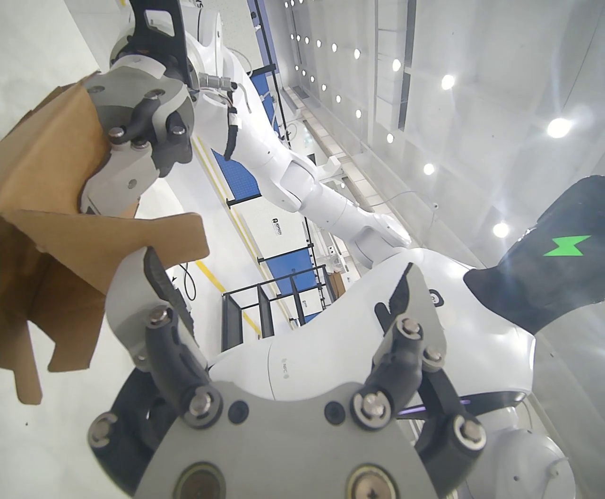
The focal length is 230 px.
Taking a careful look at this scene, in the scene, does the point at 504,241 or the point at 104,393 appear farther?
the point at 504,241

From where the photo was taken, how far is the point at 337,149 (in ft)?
20.08

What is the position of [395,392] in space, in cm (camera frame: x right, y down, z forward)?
(3.1, 4.0, 6.4)

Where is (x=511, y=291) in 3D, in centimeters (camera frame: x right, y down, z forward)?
(36.0, 6.3, 34.7)

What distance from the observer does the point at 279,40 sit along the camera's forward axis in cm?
541.2

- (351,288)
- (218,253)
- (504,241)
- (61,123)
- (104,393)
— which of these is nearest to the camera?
(61,123)

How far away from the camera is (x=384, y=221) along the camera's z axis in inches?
21.00

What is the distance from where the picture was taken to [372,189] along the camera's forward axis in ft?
18.41

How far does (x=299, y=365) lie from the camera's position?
0.45 meters

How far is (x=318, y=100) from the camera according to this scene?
6.26 metres

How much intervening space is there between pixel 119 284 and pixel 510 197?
4.28 meters

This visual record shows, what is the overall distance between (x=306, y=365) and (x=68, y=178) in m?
0.45

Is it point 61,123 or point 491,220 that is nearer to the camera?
point 61,123

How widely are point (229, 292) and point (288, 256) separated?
73.18 inches

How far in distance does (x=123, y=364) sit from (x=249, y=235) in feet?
11.92

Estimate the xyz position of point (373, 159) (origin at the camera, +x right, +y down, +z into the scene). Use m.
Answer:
(2.013, -2.228, 5.351)

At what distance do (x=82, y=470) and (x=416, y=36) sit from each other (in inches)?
205.21

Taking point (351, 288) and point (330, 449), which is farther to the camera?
point (351, 288)

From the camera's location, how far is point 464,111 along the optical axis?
3.07 meters

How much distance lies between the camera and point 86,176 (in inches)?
4.05

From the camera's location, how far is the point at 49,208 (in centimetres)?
8.3

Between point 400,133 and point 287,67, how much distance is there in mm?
3714

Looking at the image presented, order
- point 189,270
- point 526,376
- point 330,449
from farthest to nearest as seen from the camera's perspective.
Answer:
point 189,270 → point 526,376 → point 330,449
